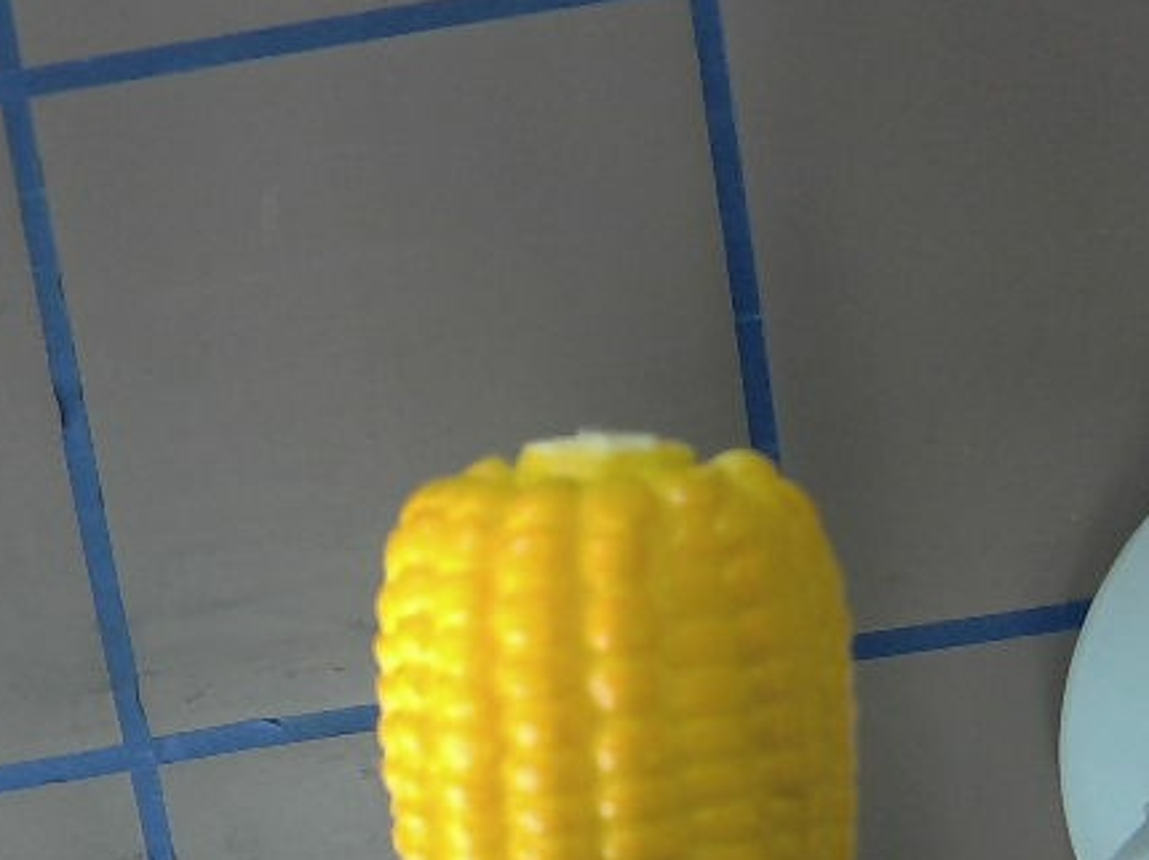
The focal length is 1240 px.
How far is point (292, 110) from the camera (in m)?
0.425
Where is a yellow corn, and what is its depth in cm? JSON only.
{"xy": [613, 645], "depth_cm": 11.4}
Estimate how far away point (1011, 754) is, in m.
0.448
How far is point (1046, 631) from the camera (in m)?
0.442
